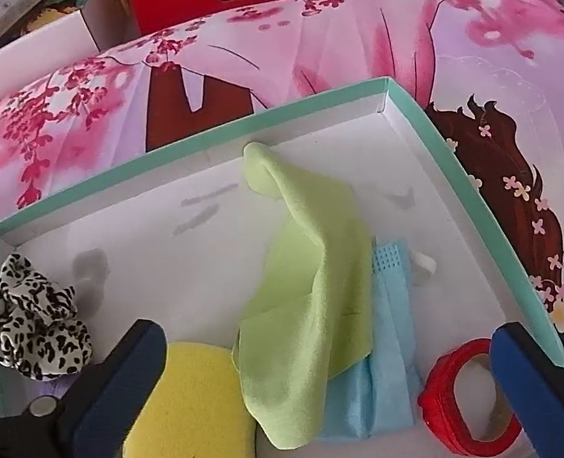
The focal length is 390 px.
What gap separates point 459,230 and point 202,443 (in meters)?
0.173

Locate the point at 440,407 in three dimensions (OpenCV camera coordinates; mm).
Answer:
(67, 79, 148)

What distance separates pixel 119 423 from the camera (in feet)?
0.263

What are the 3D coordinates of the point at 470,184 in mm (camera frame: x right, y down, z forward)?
(99, -23, 189)

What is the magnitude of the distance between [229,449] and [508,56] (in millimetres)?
335

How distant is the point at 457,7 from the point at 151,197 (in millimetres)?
309

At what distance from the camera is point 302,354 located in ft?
0.480

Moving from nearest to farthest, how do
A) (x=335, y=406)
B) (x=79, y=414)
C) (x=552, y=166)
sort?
(x=79, y=414), (x=335, y=406), (x=552, y=166)

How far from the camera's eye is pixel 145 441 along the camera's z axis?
15.1 cm

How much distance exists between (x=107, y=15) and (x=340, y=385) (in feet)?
1.456

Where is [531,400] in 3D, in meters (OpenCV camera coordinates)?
(0.058, 0.042, 0.073)

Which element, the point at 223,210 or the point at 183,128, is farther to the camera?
the point at 183,128

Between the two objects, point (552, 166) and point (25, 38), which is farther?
point (25, 38)

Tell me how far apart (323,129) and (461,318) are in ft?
0.472

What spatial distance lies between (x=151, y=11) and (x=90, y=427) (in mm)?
418

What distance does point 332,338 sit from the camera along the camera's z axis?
14.3 cm

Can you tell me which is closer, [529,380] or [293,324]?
[529,380]

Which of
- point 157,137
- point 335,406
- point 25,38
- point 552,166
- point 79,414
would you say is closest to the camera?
point 79,414

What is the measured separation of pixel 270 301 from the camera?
0.597 feet

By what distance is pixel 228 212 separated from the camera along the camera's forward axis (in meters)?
0.230

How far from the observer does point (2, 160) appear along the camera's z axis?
0.279 meters

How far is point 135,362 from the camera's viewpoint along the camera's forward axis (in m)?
0.091

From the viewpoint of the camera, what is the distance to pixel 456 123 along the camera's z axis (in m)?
0.238
